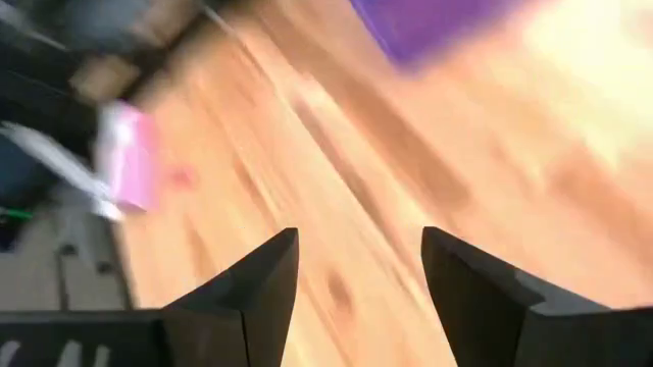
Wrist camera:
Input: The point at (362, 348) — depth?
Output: About 28.5 centimetres.
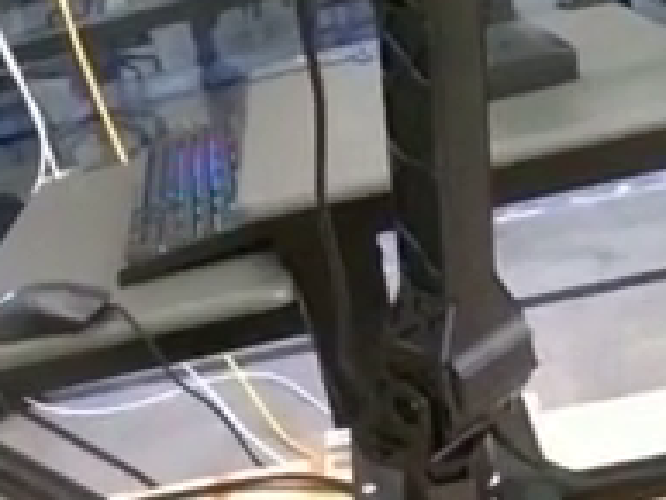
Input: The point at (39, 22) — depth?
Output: About 356.6 centimetres.
